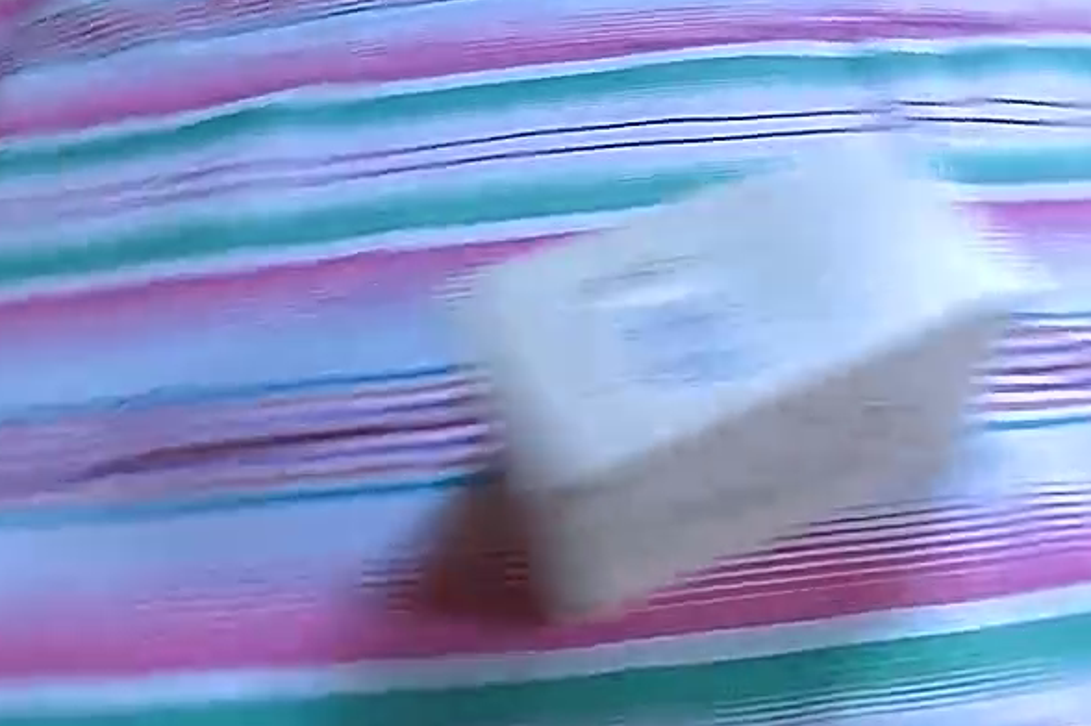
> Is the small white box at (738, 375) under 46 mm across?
nope
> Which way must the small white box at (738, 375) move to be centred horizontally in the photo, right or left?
left
